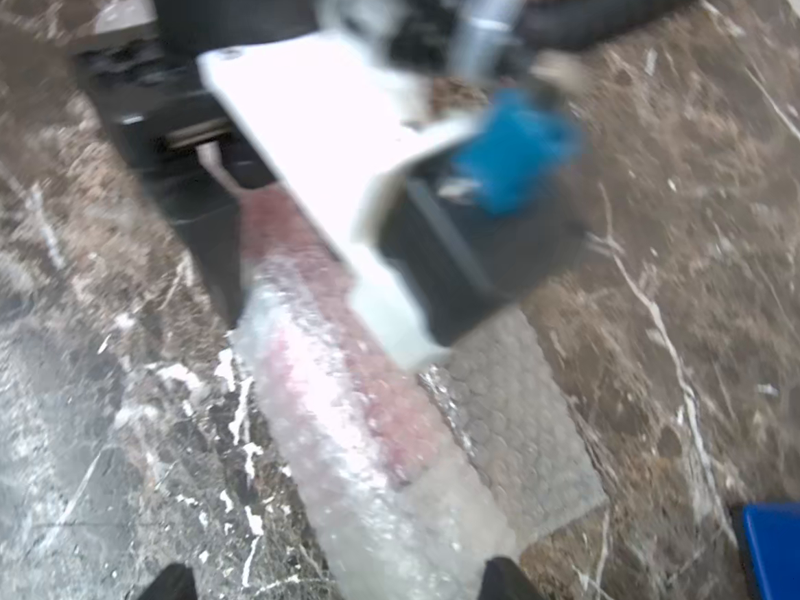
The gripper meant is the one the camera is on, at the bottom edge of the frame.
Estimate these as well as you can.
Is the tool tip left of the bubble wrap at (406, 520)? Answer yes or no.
Yes
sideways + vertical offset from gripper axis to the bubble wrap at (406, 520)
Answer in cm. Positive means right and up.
[2.4, -4.9]
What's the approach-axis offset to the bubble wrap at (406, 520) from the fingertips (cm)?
6.0
